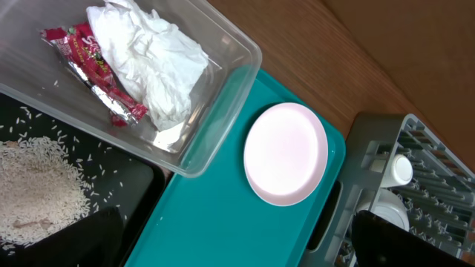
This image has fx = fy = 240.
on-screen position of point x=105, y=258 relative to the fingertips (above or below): Below
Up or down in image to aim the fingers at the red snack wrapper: Up
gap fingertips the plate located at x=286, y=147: 37 cm
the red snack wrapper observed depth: 27 cm
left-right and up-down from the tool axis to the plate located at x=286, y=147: Right: 9 cm, then down: 15 cm
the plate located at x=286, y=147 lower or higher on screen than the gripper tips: Higher
